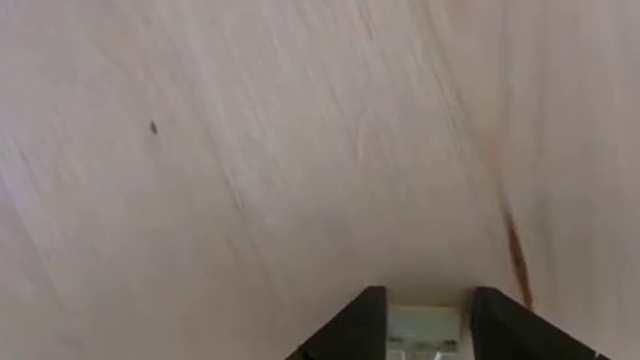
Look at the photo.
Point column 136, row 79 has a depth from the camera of 9.6 cm.
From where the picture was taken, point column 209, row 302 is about 9.9 cm away.
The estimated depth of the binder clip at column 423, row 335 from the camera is 9.2 cm.
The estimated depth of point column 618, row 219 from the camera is 8.5 cm.
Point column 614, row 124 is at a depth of 8.4 cm.
